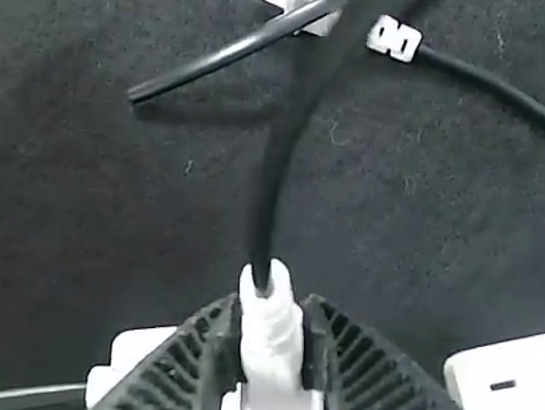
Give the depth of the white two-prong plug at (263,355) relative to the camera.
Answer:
11.8cm
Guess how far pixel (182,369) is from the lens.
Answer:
10.8cm
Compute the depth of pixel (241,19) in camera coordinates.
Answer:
18.7cm
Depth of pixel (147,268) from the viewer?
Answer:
17.0cm
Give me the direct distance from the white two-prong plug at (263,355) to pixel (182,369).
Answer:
1.7cm
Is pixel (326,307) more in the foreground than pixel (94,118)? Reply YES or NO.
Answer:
YES
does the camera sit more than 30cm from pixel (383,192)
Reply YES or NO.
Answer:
NO
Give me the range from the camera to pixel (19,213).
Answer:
18.2cm
